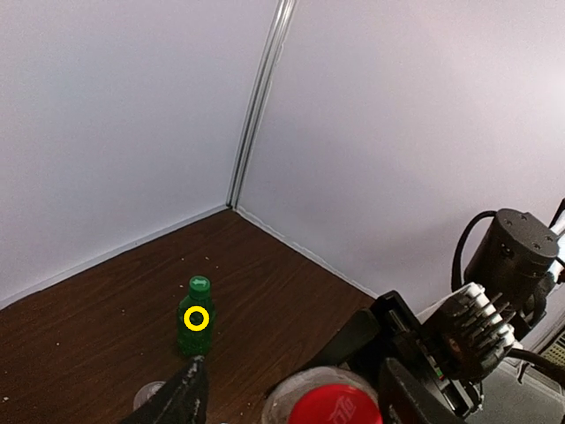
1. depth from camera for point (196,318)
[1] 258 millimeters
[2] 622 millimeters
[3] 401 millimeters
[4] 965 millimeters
3
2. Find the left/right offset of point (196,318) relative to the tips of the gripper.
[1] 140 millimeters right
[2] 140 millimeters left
2
